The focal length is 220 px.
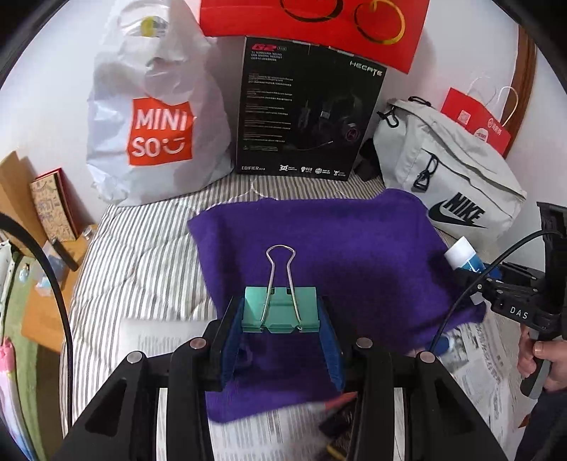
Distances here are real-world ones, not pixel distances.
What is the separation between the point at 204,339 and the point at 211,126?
0.255 metres

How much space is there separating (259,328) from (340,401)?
4.94 inches

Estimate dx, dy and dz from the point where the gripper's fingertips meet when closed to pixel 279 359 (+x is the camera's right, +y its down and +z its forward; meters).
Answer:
(-0.001, 0.070, 0.052)

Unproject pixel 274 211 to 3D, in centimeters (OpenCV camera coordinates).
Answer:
(-0.7, -4.3, 26.9)

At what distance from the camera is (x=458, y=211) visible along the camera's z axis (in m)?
0.296

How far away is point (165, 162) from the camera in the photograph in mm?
231

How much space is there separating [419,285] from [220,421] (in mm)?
289

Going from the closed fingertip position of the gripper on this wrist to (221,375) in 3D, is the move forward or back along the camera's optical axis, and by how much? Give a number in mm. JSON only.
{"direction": "back", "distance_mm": 68}

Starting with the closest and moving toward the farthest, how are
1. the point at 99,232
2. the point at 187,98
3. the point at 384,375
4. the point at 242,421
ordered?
1. the point at 384,375
2. the point at 242,421
3. the point at 187,98
4. the point at 99,232

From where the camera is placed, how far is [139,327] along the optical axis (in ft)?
0.587

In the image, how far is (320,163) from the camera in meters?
0.358

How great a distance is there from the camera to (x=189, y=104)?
176 millimetres

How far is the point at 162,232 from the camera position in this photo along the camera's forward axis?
26.5 centimetres

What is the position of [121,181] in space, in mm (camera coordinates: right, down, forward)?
(-226, -92, 239)

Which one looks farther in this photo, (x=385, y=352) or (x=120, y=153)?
(x=120, y=153)

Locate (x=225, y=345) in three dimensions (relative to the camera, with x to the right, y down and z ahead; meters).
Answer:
(-0.021, 0.037, 0.074)

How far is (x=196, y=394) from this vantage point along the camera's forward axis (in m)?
0.050

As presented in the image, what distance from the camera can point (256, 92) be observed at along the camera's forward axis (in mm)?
246

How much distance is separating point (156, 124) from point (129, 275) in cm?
18.1

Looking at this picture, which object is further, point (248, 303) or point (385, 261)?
point (385, 261)

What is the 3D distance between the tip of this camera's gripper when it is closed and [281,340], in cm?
8.6

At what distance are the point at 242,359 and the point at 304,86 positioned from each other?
1.095ft

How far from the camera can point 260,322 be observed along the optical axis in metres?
0.111

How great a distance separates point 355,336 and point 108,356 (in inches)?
9.34

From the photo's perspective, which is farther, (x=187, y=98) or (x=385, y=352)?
(x=187, y=98)

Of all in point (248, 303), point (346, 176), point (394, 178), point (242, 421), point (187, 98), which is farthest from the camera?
point (346, 176)

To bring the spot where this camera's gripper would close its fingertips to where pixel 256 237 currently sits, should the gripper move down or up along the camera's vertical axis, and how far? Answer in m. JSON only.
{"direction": "up", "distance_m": 0.046}
